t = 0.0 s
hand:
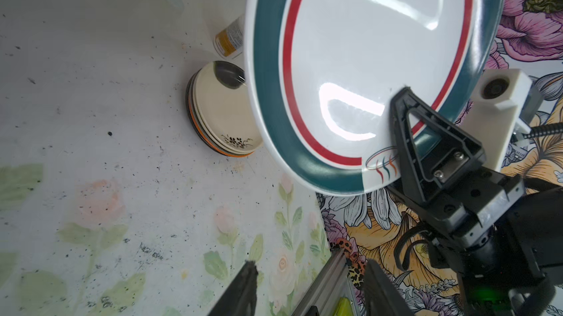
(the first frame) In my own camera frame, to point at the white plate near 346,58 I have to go up.
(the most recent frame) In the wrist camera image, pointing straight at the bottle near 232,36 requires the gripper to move up.
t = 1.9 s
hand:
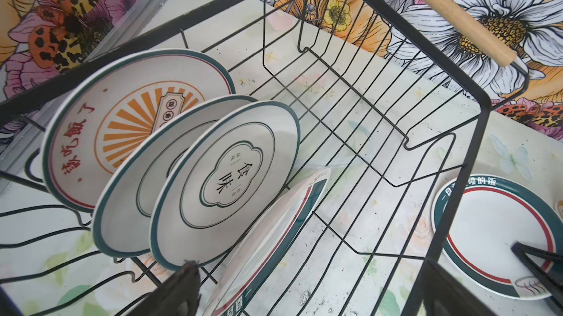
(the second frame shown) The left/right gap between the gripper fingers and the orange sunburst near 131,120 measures 15.8 centimeters left.
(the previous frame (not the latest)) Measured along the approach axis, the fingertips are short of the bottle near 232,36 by 39.1 centimeters.
